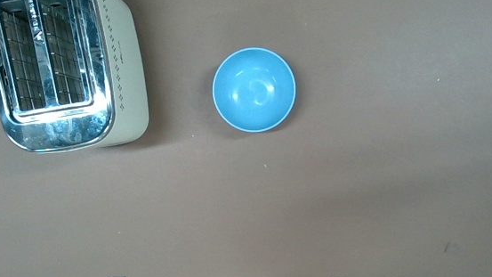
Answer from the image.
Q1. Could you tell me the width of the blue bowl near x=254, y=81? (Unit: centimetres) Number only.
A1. 13.7

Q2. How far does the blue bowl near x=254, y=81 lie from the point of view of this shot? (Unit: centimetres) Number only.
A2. 58.9

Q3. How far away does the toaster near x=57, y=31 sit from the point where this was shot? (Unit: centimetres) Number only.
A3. 45.0

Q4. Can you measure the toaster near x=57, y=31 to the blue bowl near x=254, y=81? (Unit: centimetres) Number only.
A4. 29.8

